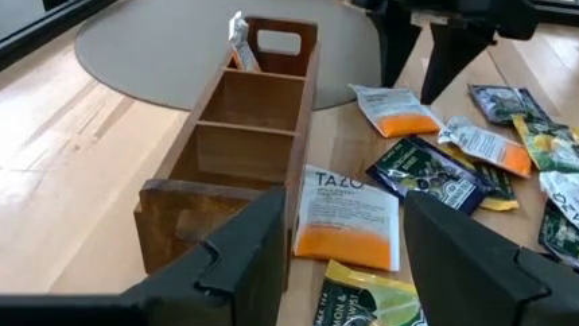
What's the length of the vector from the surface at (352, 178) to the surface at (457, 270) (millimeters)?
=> I get 264 mm.
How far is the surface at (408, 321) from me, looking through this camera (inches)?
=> 9.5 in, roughly.
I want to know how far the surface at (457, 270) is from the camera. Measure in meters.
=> About 0.076 m from the camera.
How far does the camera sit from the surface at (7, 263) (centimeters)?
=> The camera is 26.6 cm from the surface at (7, 263).
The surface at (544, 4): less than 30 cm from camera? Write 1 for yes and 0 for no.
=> 0
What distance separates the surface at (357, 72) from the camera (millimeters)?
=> Estimated at 479 mm.
